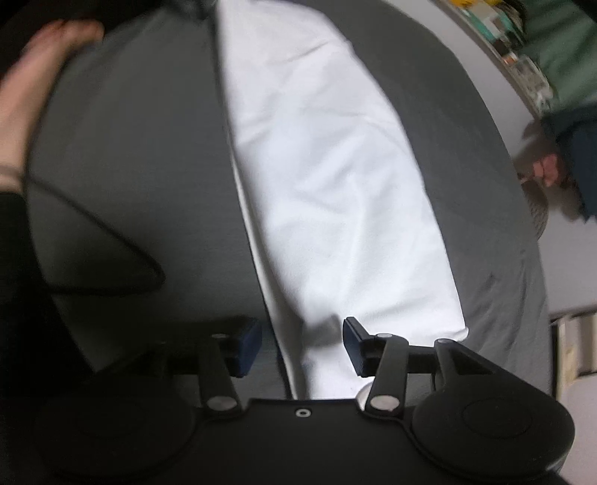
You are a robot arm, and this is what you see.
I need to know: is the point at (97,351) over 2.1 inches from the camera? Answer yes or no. Yes.
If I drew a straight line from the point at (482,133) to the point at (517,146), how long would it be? Somewhere around 119.2 centimetres.
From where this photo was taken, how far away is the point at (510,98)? I'd estimate 86.5 centimetres.
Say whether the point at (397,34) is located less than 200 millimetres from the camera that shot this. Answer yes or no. No.
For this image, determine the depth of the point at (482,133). 49.0 centimetres from the camera.
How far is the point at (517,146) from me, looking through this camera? 120.3 centimetres or so.
